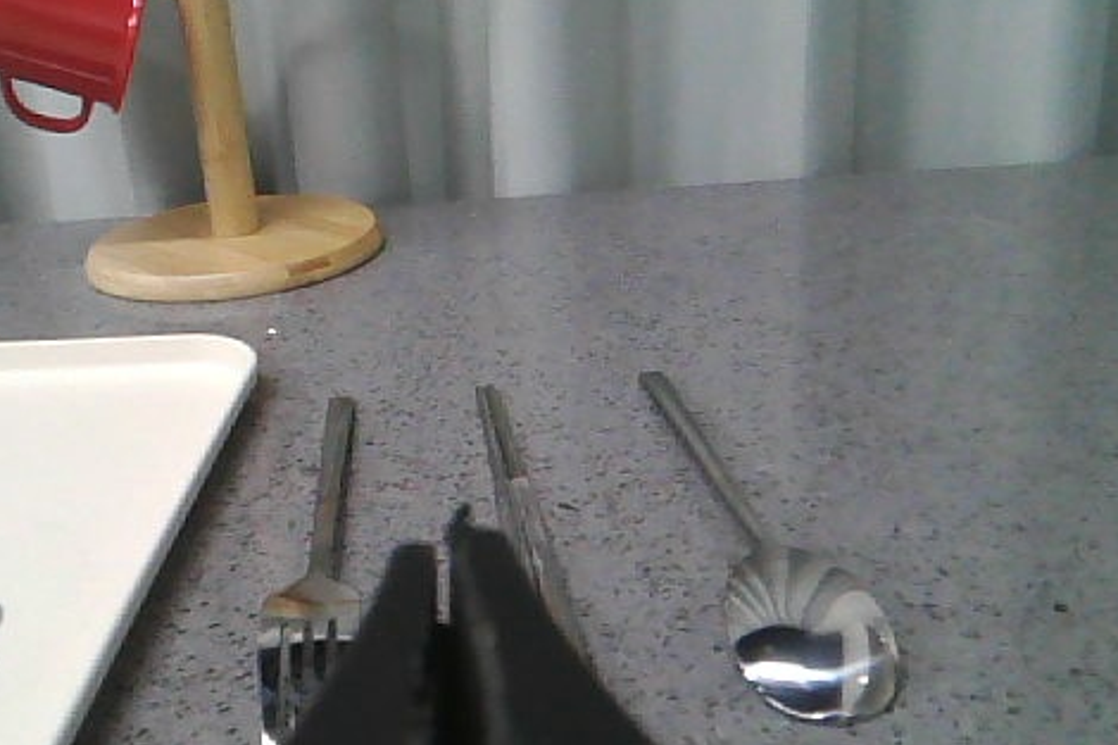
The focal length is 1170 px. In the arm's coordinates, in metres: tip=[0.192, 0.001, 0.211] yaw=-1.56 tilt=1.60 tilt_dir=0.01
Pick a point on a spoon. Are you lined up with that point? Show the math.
Spoon: at (790, 617)
Where the gripper would land if lowered straight down: below the picture
Offset right in the picture: about 0.074 m
Offset up in the picture: about 0.144 m
Picture right, in the arm's axes = (cos(yaw), sin(yaw)) = (cos(-1.56), sin(-1.56)) = (0.011, -1.000)
Picture up, in the arm's axes = (-sin(yaw), cos(yaw)) = (1.000, 0.011)
Move = offset right * picture right + offset up * picture up = 0.074 * (0.011, -1.000) + 0.144 * (1.000, 0.011) = (0.145, -0.072) m
New position = tip + move = (0.192, 0.001) + (0.145, -0.072) = (0.337, -0.071) m
Distance to move = sqrt(0.145^2 + (-0.072)^2) = 0.162 m
Lined up (within 0.02 m)? 0.162 >= 0.02, so no
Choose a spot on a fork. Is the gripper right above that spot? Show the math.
Fork: at (317, 581)
Where the gripper would land if lowered straight down: below the picture
Offset right in the picture: about -0.039 m
Offset up in the picture: about 0.148 m
Picture right, in the arm's axes = (cos(yaw), sin(yaw)) = (cos(-1.56), sin(-1.56)) = (0.011, -1.000)
Picture up, in the arm's axes = (-sin(yaw), cos(yaw)) = (1.000, 0.011)
Move = offset right * picture right + offset up * picture up = -0.039 * (0.011, -1.000) + 0.148 * (1.000, 0.011) = (0.148, 0.041) m
New position = tip + move = (0.192, 0.001) + (0.148, 0.041) = (0.340, 0.042) m
Distance to move = sqrt(0.148^2 + 0.041^2) = 0.154 m
Lined up (within 0.02 m)? 0.154 >= 0.02, so no
